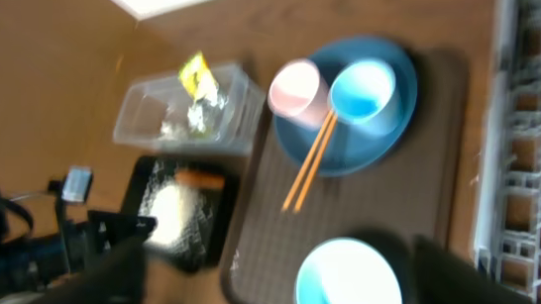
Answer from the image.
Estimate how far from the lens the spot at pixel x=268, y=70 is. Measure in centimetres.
roughly 60.3cm
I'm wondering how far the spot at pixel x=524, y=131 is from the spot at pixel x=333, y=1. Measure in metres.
roughly 0.372m
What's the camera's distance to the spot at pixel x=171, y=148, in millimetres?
roughly 681mm
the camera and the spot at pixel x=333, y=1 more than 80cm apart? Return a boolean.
false
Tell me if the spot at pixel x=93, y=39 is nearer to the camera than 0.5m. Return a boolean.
false
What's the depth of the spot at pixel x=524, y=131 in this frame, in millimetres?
roughly 333mm
